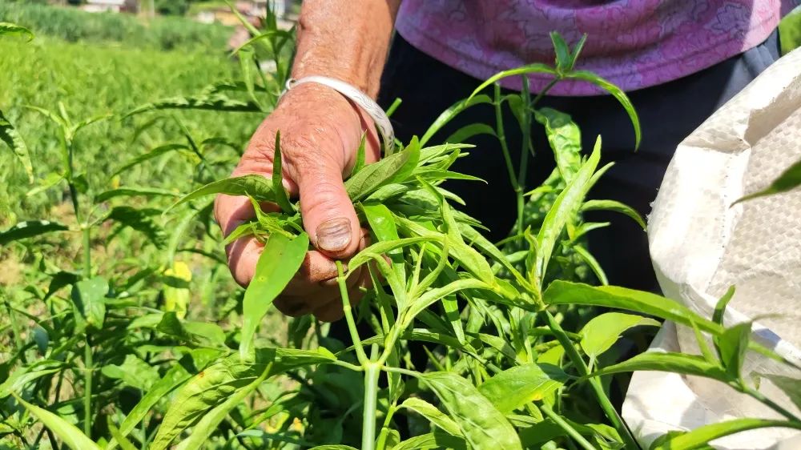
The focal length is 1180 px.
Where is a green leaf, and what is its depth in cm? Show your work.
Location: (625, 302)
Opposite edges: (545, 289), (722, 327)
Apparent span = √((722 - 545)² + (327 - 289)²) = 181 px
Actual span ≈ 8.3 cm
Distance = focal length × actual span / apparent span = 1180 × 8.3 / 181 = 54.1 cm
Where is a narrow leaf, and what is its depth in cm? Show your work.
Location: (270, 281)
Opposite edges: (239, 353), (302, 233)
Apparent span = √((302 - 239)² + (353 - 233)²) = 136 px
Actual span ≈ 6.8 cm
Distance = focal length × actual span / apparent span = 1180 × 6.8 / 136 = 59.0 cm
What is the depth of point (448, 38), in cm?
104.2
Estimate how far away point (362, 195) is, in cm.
71.2
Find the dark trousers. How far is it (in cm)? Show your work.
Location: (593, 121)
Opposite edges: (395, 130), (766, 66)
Apparent span = √((766 - 395)² + (130 - 66)²) = 376 px
Actual span ≈ 33.0 cm
Distance = focal length × actual span / apparent span = 1180 × 33.0 / 376 = 103.6 cm
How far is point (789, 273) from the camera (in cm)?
65.8
